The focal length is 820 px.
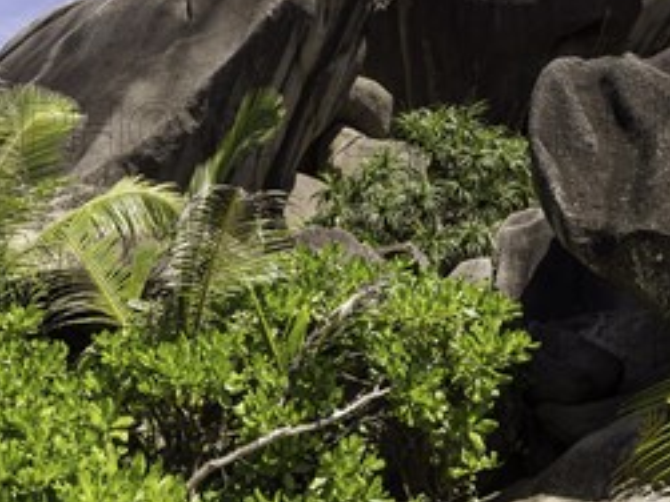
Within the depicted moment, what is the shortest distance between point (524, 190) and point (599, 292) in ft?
21.6

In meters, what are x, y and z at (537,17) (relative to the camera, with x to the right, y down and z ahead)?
(4.89, -5.69, 19.90)

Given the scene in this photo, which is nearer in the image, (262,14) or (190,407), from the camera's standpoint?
(190,407)

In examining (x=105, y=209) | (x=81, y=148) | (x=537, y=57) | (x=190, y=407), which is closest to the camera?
(x=190, y=407)

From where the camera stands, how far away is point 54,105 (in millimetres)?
7418

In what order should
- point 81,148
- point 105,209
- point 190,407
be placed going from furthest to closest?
point 81,148 > point 105,209 > point 190,407

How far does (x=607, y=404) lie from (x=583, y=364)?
1.23 feet

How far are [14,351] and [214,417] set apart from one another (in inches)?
52.8

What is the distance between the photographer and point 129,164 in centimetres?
953

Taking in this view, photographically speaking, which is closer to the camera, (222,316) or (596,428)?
(222,316)

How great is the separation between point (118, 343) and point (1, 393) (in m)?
0.92

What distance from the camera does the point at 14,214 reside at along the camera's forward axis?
637cm

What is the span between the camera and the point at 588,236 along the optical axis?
18.2ft

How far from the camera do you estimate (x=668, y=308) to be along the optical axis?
18.1 ft

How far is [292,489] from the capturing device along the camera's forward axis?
5002mm

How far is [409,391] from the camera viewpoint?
5151 mm

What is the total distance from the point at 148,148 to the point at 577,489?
20.1 ft

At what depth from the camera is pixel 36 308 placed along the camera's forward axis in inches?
221

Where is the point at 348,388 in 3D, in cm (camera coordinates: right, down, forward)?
(8, 95, 579)

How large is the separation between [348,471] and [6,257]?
3.21 metres

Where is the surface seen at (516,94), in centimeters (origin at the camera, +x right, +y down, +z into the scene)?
(448, -392, 2051)

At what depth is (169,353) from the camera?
482cm
